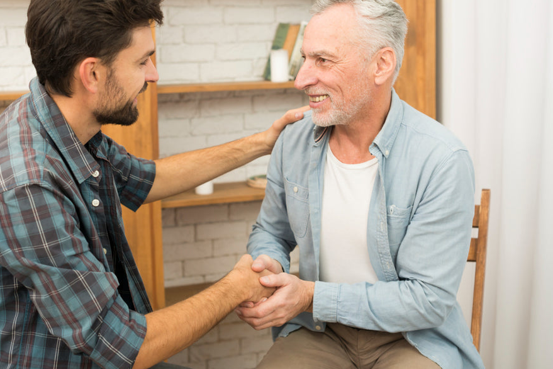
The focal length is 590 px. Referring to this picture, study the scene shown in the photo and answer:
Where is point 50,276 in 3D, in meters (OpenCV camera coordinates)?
(-0.51, 0.21, 1.33)

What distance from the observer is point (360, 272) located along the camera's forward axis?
1755 millimetres

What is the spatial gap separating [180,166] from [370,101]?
770mm

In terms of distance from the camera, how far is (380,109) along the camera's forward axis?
1.77 m

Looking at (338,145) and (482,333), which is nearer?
(338,145)

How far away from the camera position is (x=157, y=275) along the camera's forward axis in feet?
8.78

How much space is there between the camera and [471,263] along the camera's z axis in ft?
8.36

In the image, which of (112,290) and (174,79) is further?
(174,79)

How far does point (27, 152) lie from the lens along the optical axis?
1.38 m

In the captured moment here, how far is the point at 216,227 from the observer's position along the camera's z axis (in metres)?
3.16

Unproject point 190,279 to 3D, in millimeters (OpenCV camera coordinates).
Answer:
(-456, 505, 3143)

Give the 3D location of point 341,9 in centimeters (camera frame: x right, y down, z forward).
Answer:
(19, -50, 168)

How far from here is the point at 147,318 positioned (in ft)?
4.85

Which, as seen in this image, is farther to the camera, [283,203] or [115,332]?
[283,203]

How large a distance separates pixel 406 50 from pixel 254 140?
109 cm

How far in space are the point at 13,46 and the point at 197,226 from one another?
125 cm

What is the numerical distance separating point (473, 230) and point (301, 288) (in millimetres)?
1265

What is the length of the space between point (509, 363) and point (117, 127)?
1833 mm

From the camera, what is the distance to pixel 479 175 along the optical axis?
250 cm

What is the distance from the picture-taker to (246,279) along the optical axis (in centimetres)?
166

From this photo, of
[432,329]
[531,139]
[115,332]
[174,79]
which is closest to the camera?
[115,332]

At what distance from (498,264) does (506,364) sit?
14.9 inches

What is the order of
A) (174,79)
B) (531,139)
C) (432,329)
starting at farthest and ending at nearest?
(174,79), (531,139), (432,329)
